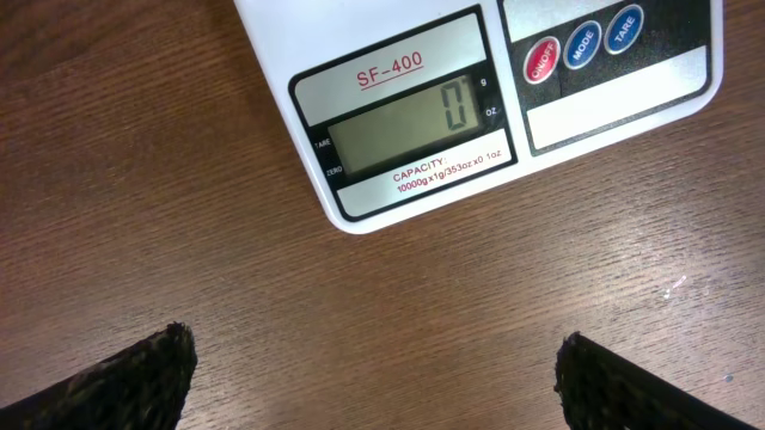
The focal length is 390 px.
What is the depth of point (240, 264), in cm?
16.9
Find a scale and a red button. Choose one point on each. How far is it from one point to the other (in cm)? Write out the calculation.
Scale: pixel (445, 94), depth ≈ 13.6 cm
Red button: pixel (543, 55), depth ≈ 13.3 cm
Offset across the image ≈ 3.6 cm
Depth offset = 13.6 − 13.3 = 0.3 cm
Straight-line distance = √(offset across the image² + depth offset²) = √(3.6² + 0.3²) = 3.6 cm
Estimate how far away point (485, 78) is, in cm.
13.5
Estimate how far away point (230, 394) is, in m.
0.18
